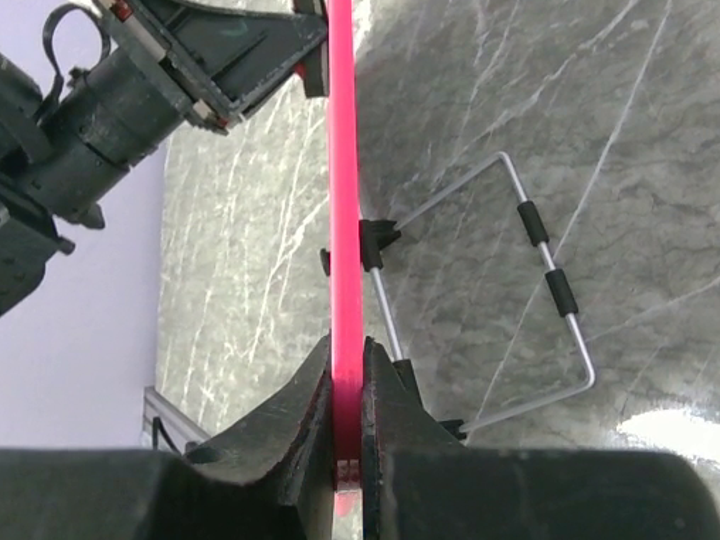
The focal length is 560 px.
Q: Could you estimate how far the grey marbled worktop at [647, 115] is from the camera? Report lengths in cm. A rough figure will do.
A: 28 cm
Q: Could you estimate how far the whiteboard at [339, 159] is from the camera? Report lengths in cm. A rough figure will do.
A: 13 cm
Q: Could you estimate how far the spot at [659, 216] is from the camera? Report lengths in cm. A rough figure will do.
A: 27 cm
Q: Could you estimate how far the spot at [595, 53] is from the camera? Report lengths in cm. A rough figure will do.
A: 30 cm
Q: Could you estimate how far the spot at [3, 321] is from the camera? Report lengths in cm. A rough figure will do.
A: 76 cm
